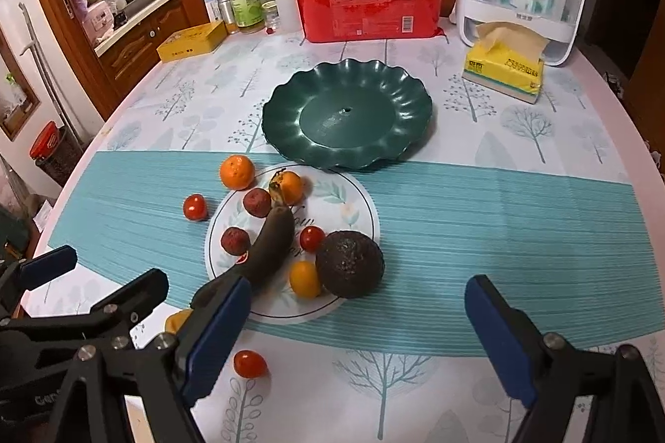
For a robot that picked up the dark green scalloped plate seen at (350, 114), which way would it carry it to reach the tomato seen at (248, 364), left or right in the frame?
left
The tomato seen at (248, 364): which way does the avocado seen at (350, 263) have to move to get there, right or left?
left
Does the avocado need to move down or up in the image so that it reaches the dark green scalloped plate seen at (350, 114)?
up
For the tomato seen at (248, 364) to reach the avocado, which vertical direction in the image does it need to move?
up
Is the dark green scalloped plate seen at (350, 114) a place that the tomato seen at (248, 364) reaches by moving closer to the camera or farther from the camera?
farther
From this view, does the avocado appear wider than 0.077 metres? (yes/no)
no
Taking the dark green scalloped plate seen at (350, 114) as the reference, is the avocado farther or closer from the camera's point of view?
closer
